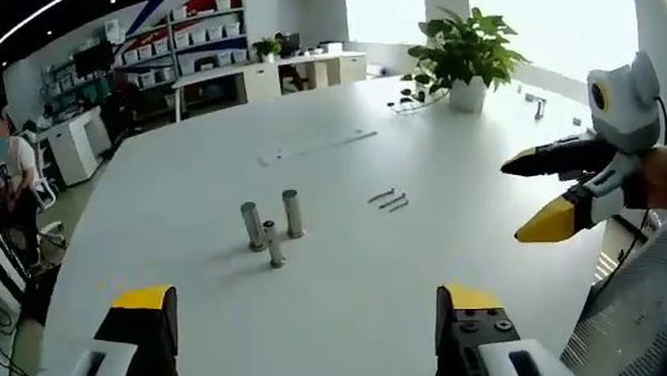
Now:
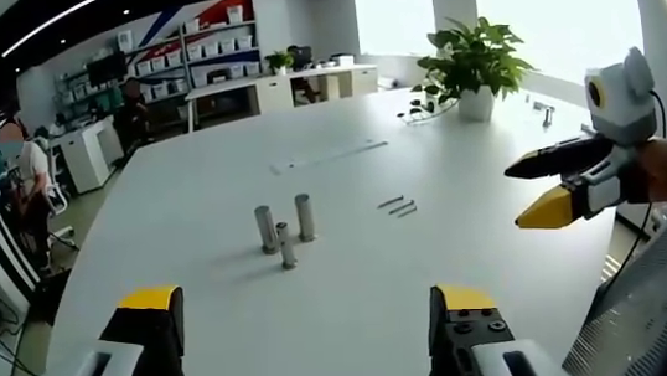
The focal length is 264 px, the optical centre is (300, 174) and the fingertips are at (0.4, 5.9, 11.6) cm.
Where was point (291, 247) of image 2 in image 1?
[278, 245]
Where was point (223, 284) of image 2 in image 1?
[213, 283]
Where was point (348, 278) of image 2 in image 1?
[339, 276]
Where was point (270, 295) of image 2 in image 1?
[261, 294]
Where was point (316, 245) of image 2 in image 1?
[305, 241]
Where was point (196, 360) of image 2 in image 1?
[190, 360]
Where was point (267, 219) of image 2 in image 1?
[253, 216]
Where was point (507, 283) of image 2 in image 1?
[501, 280]
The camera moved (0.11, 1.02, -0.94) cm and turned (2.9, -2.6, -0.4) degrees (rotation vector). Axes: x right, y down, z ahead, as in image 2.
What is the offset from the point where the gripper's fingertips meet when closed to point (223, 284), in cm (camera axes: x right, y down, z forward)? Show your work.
In image 1: (213, 283)
Lens distortion: noticeable, but triangulation still works here
Corrected for the turn = (213, 283) rotated by (-2.9, 2.6, 0.4) degrees = (224, 297)
Shift in y = 297 − 284 = 13 px
Pixels from centre = 297 − 174 = 123 px
Depth = (focal length × move down − pixels from centre × move ahead) ÷ shift = (264 × 1.02 − 123 × (-0.94)) ÷ 13 = (269.28 − (-115.62)) ÷ 13 = 384.9 ÷ 13 = 29.6 cm
Right of the camera ≈ -9.5 cm
Down from the camera ≈ 13.6 cm
From the fingertips = (right, down, depth) − fingertips = (-9.5, 13.6, 29.6) − (0.4, 5.9, 11.6) = (-9.9, 7.7, 18.0) cm
Would closing now pinch that exact spot? no
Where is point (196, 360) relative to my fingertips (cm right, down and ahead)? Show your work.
In image 1: (190, 360)
Lens distortion: too large to triangulate
Depth by eye ≈ 19.8 cm
Right of the camera ≈ -10.4 cm
Down from the camera ≈ 18.5 cm
From the fingertips = (right, down, depth) − fingertips = (-10.4, 18.5, 19.8) − (0.4, 5.9, 11.6) = (-10.8, 12.6, 8.2) cm
Would closing now pinch that exact spot? no
